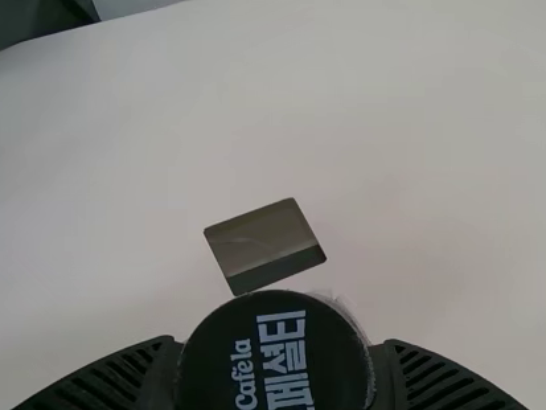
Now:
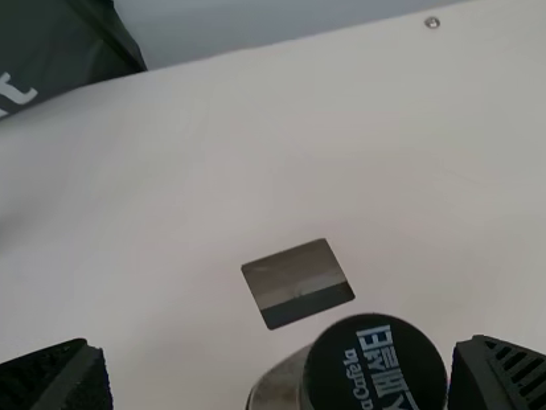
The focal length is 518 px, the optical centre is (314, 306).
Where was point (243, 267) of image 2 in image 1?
[206, 231]
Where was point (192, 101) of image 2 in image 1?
[148, 54]
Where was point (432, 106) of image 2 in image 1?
[408, 55]
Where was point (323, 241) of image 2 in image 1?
[291, 201]
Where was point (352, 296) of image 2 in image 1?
[323, 259]
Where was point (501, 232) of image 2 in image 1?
[482, 187]
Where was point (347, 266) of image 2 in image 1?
[316, 228]
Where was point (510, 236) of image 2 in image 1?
[492, 191]
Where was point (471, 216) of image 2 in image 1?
[450, 171]
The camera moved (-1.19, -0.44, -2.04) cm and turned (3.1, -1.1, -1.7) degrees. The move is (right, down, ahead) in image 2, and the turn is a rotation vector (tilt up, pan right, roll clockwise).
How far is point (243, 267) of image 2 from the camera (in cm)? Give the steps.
Same point in image 1: (206, 231)
Lens distortion: small
Without the rotation = (206, 231) rotated by (-3.1, 1.1, 1.7) degrees = (219, 257)
Parallax in x = 219 - 243 = -24 px
Pixels from centre = 219 - 314 = -95 px
Depth = (focal length * move right - pixels from centre * move ahead) / parallax = (518 * (-1.19) - (-95) * (-2.04)) / (-24) = (-616.42 - 193.8) / (-24) = -810.22 / (-24) = 33.8 cm
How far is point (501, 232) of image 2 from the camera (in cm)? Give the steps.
Same point in image 1: (482, 187)
Lens distortion: small
Without the rotation = (482, 187) rotated by (-3.1, 1.1, 1.7) degrees = (494, 221)
Parallax in y = 221 - 232 = -11 px
Pixels from centre = 221 - 306 = -85 px
Depth = (focal length * move down - pixels from centre * move ahead) / parallax = (518 * (-0.44) - (-85) * (-2.04)) / (-11) = (-227.92 - 173.4) / (-11) = -401.32 / (-11) = 36.5 cm
